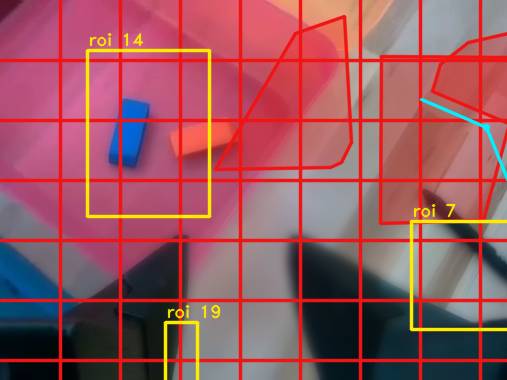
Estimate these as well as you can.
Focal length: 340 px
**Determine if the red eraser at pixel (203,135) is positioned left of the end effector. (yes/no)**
yes

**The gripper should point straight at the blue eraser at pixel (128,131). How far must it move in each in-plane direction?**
left 2.9 inches, then up 0.5 inches

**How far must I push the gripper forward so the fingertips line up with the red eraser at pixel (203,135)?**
6.0 inches

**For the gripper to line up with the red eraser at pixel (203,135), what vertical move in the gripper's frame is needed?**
up 0.4 inches

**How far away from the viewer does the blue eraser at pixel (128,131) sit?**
9.8 inches

